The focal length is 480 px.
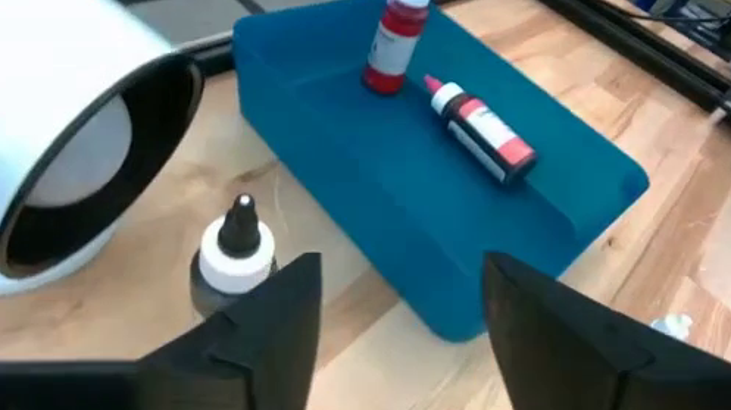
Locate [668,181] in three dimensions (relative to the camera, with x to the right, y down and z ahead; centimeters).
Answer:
(29.1, -2.3, 45.6)

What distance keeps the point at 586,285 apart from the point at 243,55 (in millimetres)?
284

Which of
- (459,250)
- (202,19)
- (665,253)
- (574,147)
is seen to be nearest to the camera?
(459,250)

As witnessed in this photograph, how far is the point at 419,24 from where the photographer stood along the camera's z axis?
0.367 meters

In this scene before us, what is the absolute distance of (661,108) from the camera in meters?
0.549

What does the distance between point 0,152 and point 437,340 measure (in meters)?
0.229

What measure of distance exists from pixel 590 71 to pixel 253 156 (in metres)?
0.434

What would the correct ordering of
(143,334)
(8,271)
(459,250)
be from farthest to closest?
(459,250)
(143,334)
(8,271)

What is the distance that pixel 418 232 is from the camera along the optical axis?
0.246 metres

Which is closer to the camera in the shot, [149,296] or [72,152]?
[72,152]

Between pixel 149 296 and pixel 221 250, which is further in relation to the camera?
pixel 149 296

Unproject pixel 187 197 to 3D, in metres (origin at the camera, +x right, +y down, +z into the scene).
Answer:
(-0.111, -0.005, 0.295)

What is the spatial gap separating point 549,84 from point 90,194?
461mm

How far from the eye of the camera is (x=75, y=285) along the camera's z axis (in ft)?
0.803

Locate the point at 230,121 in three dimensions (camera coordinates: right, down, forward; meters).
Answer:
(-0.099, -0.061, 0.345)

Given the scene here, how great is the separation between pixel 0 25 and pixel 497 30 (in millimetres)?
524

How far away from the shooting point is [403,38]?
37.3 centimetres

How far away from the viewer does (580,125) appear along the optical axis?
1.144 feet

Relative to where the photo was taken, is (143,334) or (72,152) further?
(143,334)

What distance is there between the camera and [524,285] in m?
0.086

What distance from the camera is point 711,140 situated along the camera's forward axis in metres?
0.531

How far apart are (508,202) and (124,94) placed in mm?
283

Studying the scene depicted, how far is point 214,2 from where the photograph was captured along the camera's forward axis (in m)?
1.898
